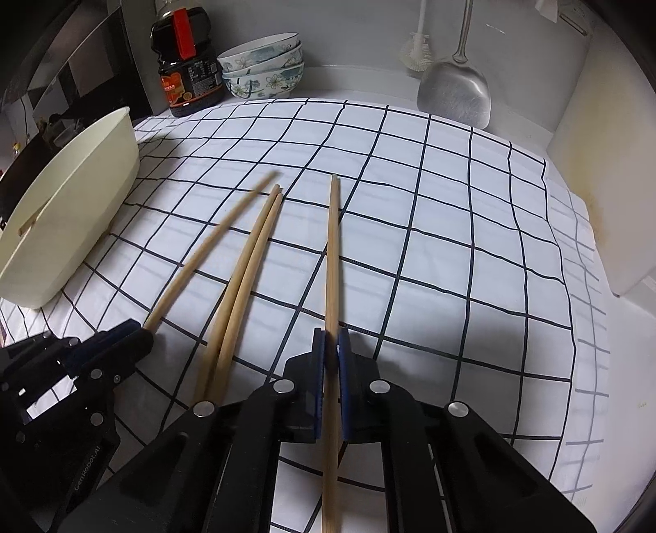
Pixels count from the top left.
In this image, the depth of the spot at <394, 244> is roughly 6.2 inches.
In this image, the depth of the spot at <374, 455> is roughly 3.9 inches.
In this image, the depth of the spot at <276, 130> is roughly 9.1 inches.
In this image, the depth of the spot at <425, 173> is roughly 7.6 inches.
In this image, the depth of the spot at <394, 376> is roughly 4.7 inches.
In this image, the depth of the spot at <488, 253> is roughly 5.9 inches.
